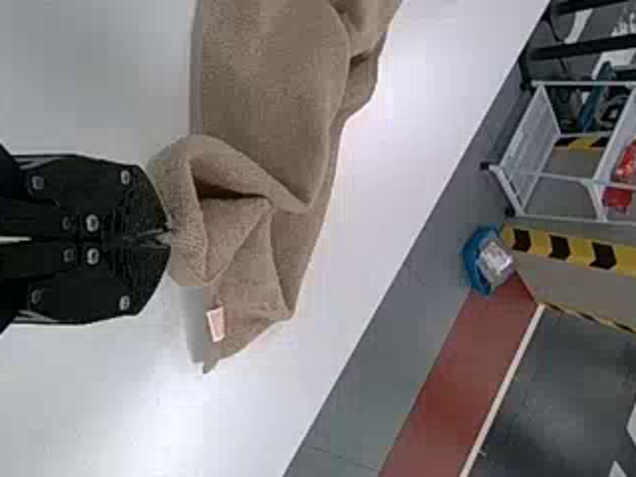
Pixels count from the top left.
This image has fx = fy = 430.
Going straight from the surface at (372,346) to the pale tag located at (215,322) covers 151cm.
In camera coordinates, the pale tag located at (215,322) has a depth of 38cm.
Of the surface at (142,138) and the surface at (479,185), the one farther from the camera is the surface at (479,185).
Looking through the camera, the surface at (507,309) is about 256cm away.
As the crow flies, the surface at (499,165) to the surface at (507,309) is 95cm.
